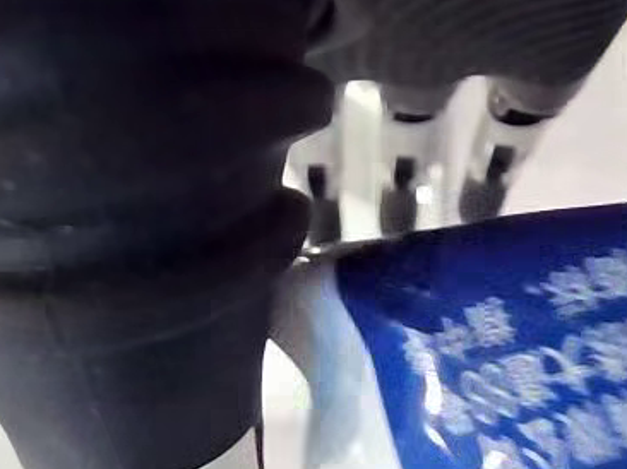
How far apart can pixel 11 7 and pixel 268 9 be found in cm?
1.8

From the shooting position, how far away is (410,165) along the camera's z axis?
0.110m

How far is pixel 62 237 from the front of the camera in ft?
0.157

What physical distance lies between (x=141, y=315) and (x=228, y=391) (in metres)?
0.017

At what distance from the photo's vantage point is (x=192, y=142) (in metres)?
0.046

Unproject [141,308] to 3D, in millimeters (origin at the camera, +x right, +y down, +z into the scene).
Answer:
(-16, 7, 51)

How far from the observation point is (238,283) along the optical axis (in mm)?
54

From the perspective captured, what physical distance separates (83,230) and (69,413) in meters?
0.023

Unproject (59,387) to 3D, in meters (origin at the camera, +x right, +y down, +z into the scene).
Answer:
(-0.026, 0.016, 0.055)

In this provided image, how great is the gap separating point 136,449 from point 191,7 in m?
0.047

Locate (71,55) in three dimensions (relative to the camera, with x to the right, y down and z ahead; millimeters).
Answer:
(-17, -13, 41)

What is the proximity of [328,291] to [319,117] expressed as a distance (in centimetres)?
4.0

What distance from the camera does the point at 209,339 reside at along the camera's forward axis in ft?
0.187

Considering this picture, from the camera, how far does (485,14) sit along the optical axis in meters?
0.065

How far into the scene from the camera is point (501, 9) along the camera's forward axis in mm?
64

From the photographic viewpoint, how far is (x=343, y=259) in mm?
94

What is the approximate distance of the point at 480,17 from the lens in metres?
0.066
